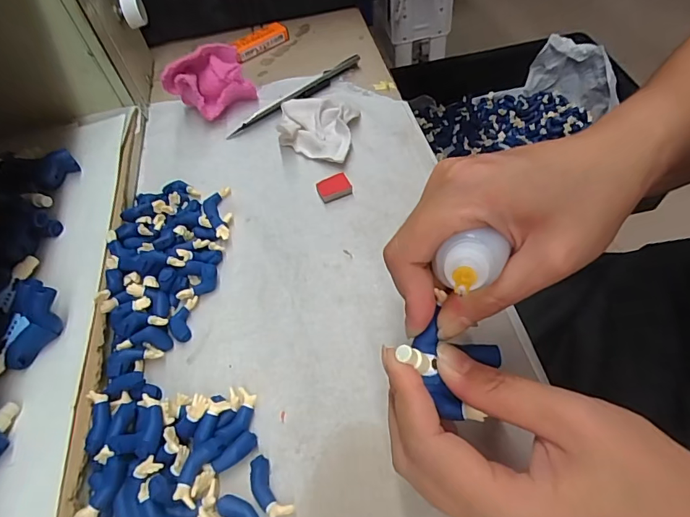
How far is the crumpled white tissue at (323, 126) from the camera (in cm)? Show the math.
Endpoints: (278, 123), (351, 144)
True size: about 5.9 cm
Apparent size = sqrt((351 - 278)^2 + (144 - 123)^2) = 76 px
Focal length: about 450 px
Distance = focal length * true size / apparent size = 450 * 5.9 / 76 = 34.9 cm
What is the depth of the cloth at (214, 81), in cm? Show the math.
Endpoints: (163, 89), (236, 51)
True size: about 7.0 cm
Apparent size = sqrt((236 - 163)^2 + (89 - 51)^2) = 82 px
Distance = focal length * true size / apparent size = 450 * 7.0 / 82 = 38.4 cm
